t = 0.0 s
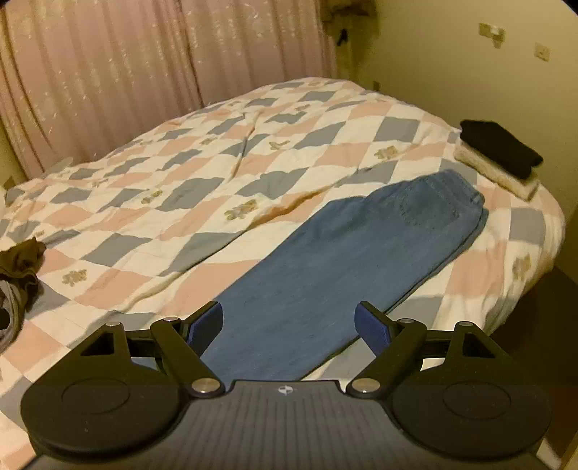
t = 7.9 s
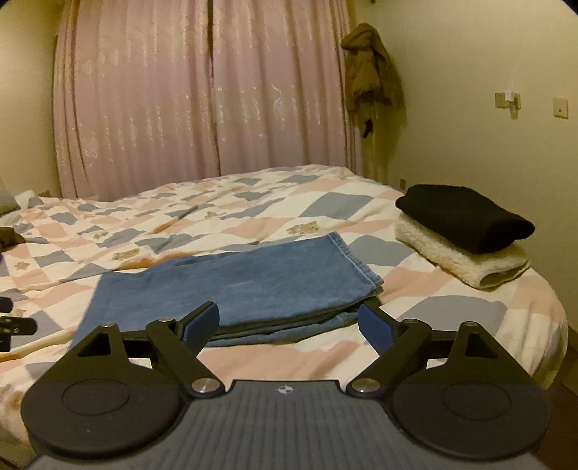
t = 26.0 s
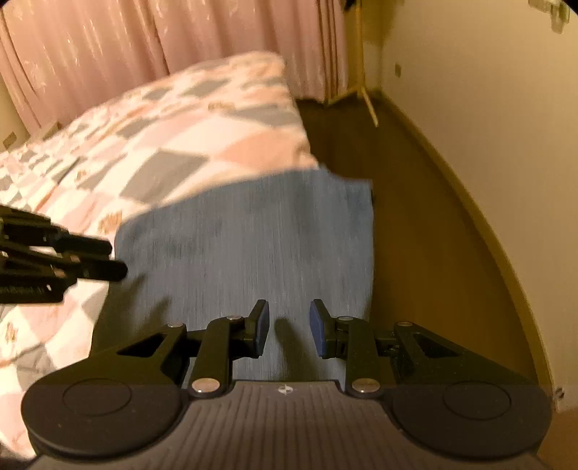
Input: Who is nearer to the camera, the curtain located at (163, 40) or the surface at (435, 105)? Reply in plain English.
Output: The closer one is the surface at (435, 105).
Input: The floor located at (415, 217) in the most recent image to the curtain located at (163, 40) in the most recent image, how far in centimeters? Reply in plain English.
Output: They're about 178.9 cm apart.
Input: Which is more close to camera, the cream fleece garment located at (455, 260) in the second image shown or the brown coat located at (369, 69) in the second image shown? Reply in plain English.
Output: That would be the cream fleece garment.
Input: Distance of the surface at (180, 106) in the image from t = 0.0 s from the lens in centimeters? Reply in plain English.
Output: Close to 160.8 cm.
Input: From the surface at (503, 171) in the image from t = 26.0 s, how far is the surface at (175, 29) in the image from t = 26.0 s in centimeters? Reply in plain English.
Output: The distance is about 188.0 cm.
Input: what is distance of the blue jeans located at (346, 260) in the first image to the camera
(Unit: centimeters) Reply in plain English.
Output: The camera is 46.6 cm from the blue jeans located at (346, 260) in the first image.
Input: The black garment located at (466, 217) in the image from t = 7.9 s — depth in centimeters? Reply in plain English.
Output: 38.4 cm or so.
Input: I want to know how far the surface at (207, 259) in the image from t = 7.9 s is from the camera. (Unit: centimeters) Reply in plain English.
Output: Roughly 46.4 cm from the viewpoint.
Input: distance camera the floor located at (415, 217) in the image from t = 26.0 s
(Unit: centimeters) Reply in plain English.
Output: Close to 103.4 cm.
